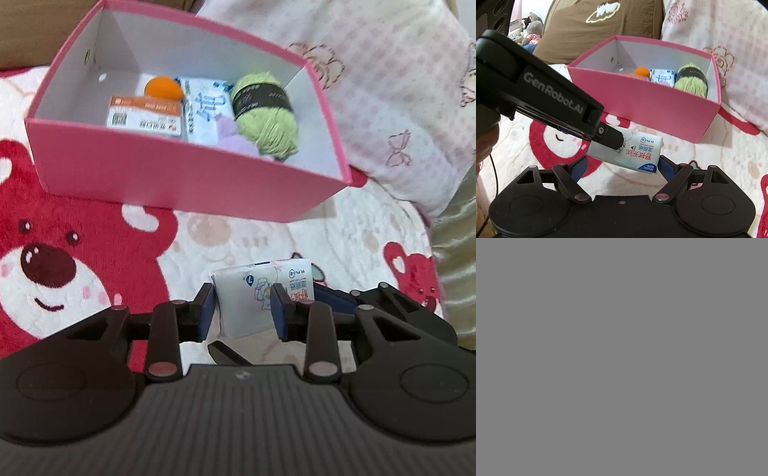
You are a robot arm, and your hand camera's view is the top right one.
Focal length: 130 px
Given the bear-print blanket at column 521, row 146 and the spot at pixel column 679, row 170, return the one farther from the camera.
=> the bear-print blanket at column 521, row 146
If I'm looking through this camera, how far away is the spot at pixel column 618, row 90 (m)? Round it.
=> 0.23 m
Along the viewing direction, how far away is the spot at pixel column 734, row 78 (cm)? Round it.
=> 24 cm
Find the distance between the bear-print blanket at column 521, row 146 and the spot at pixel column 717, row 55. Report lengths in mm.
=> 525 mm
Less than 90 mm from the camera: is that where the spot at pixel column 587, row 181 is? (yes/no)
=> no
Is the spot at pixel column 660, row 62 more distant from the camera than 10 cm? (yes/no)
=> yes
